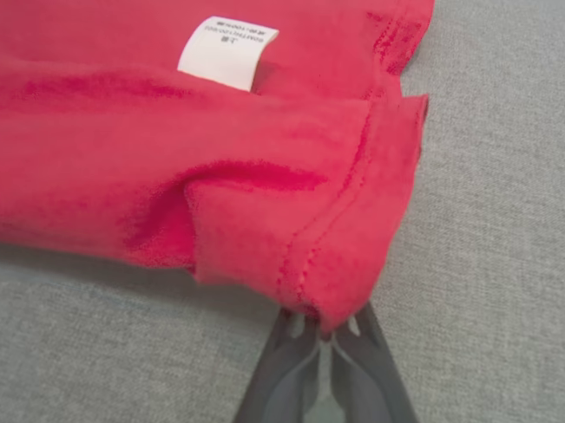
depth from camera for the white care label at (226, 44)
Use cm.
13.9 cm.
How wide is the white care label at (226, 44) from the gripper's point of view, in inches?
Approximately 0.9 in.
